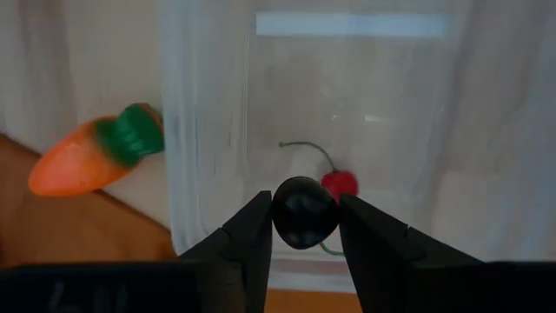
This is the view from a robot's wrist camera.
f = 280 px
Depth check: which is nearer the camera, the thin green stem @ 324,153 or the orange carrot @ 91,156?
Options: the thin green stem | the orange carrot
the orange carrot
